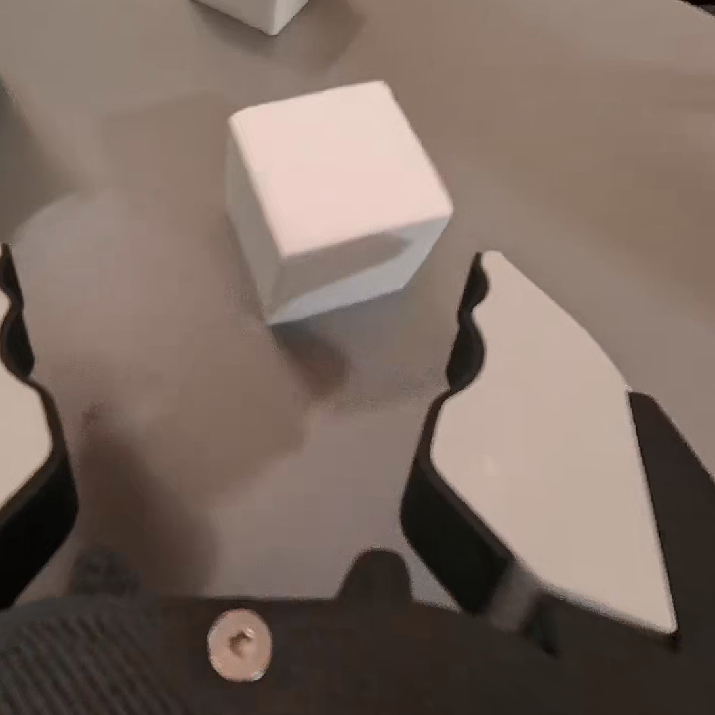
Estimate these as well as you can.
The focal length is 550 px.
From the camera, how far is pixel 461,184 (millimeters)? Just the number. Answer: 213
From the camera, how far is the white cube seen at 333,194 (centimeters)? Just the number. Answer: 14.3
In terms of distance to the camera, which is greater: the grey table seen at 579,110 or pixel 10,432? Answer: grey table seen at 579,110
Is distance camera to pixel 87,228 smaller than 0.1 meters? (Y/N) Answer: N
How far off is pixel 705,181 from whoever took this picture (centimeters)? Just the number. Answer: 23.4
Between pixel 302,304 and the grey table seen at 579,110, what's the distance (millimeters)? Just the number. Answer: 152
